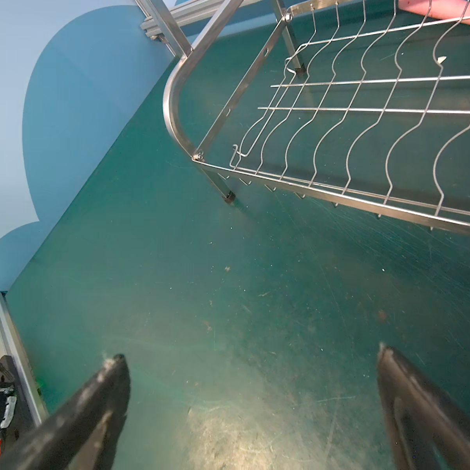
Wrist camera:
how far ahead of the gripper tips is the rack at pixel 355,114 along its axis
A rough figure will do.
Still 28 centimetres.
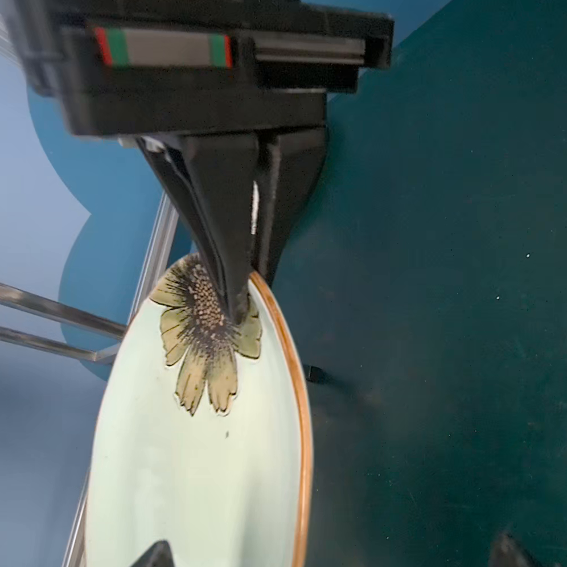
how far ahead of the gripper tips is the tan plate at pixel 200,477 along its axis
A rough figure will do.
Still 6 centimetres.
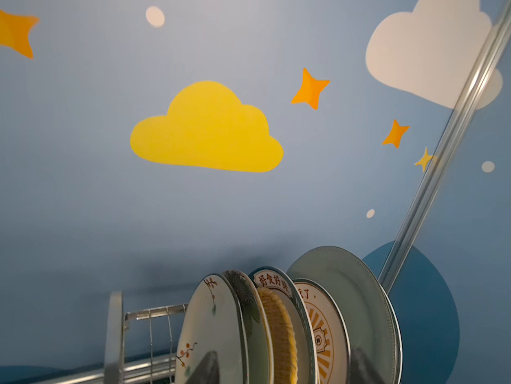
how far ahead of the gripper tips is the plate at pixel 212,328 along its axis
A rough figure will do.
Still 17 centimetres.
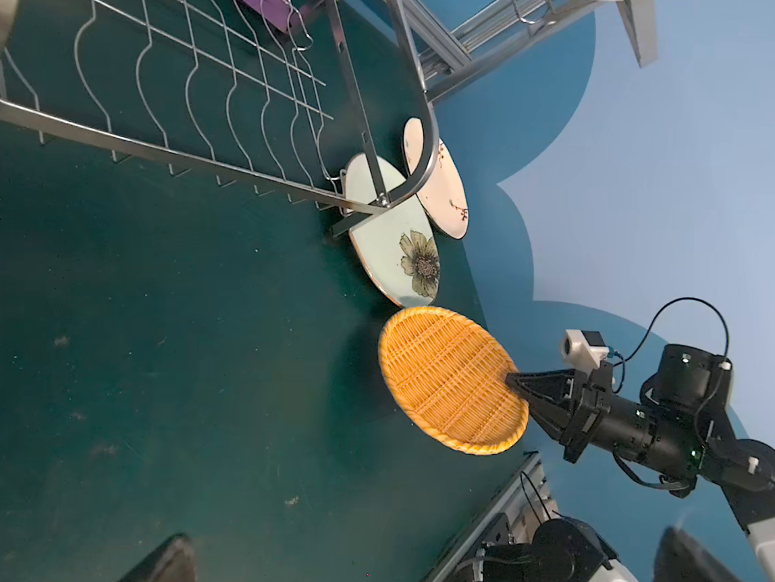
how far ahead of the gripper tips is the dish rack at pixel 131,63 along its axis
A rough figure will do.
Still 31 centimetres.
